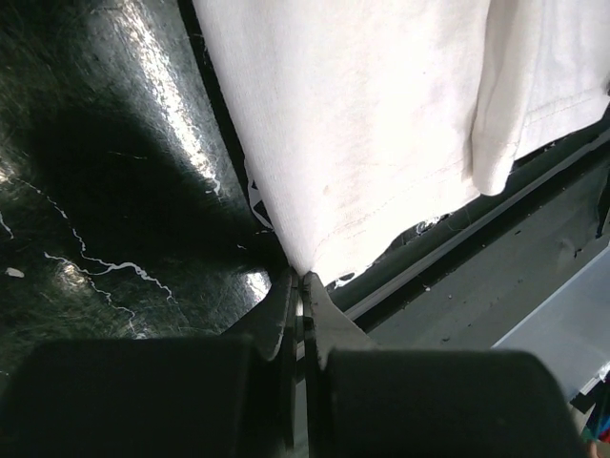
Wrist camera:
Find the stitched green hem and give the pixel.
I can't see the stitched green hem here.

In this picture, how far from the camera is the white cloth at column 362, row 124 in cm?
13.8 cm

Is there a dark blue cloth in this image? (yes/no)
no

